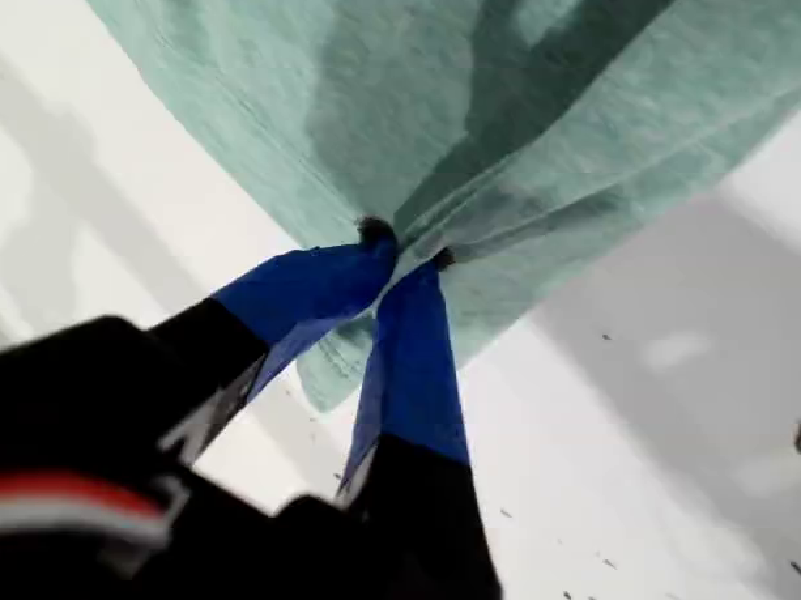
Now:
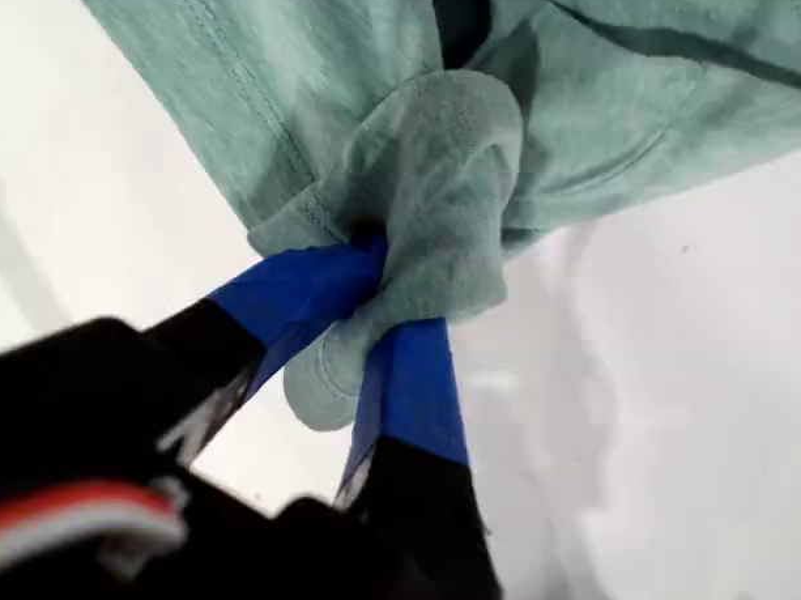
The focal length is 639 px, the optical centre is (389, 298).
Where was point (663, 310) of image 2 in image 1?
out of view
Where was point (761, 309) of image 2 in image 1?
out of view
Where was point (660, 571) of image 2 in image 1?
out of view
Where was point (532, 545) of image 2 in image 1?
out of view
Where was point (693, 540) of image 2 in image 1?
out of view
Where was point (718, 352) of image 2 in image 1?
out of view
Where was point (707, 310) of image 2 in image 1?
out of view
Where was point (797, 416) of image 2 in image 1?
out of view
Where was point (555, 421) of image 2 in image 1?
out of view
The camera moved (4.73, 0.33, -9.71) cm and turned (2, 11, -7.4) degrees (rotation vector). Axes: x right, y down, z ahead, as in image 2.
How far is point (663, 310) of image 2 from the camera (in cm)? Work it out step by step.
Same point in image 1: out of view, so can't triangulate
Depth by eye ~ 20.9 cm
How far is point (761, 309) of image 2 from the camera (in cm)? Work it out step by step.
Same point in image 1: out of view, so can't triangulate
Depth by eye ~ 19.8 cm
